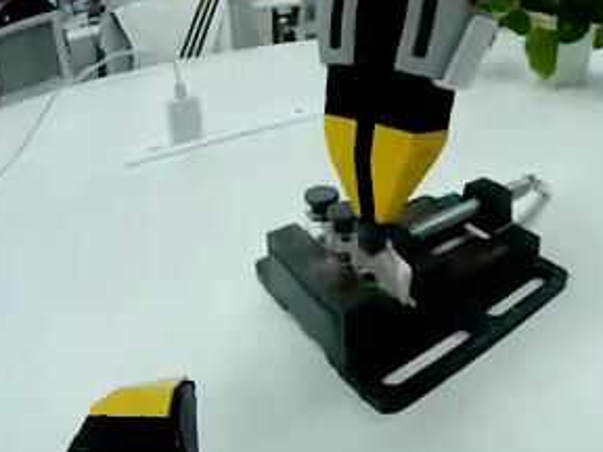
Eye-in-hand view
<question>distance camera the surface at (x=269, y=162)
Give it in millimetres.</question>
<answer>435 millimetres</answer>
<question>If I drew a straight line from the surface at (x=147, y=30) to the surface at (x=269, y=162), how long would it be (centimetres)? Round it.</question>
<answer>81 centimetres</answer>
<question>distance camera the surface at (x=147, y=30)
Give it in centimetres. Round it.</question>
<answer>101 centimetres</answer>
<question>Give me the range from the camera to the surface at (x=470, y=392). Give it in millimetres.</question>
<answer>185 millimetres</answer>
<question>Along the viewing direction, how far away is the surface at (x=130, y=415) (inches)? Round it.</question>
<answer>4 inches</answer>
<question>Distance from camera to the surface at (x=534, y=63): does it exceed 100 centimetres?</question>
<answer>Nope</answer>
